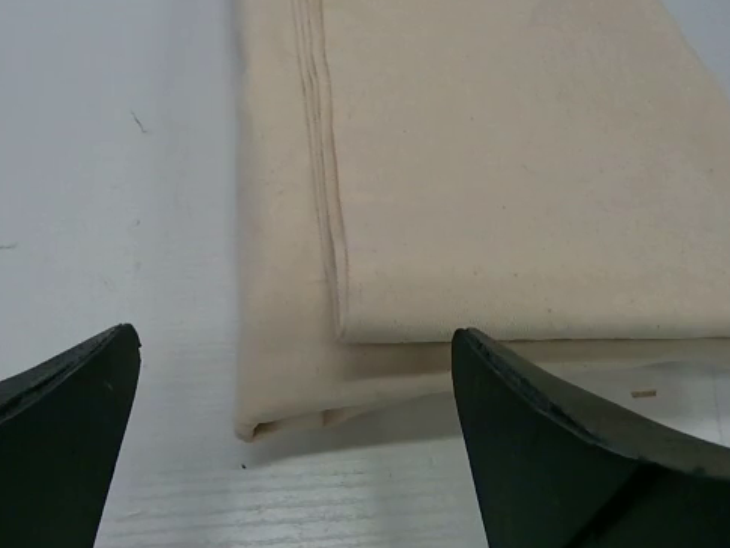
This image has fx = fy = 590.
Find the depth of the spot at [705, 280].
The camera is 19.0 centimetres from the spot at [705, 280].
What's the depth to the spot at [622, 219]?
It's 20.0 centimetres away.
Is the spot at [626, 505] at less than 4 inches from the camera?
Yes.
